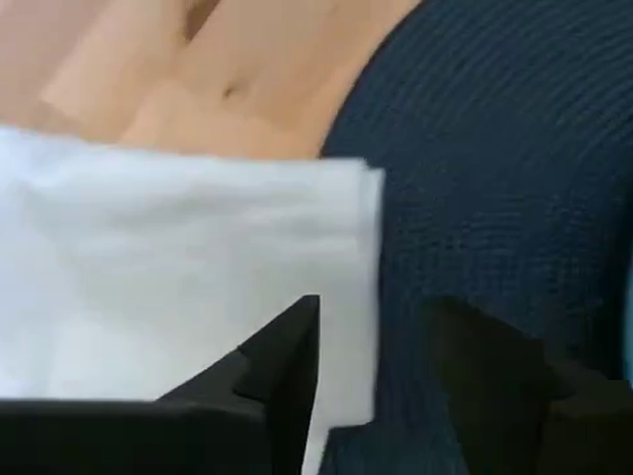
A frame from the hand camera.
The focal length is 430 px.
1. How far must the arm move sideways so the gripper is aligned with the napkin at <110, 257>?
left 105 mm
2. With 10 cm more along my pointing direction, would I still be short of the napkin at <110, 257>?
no
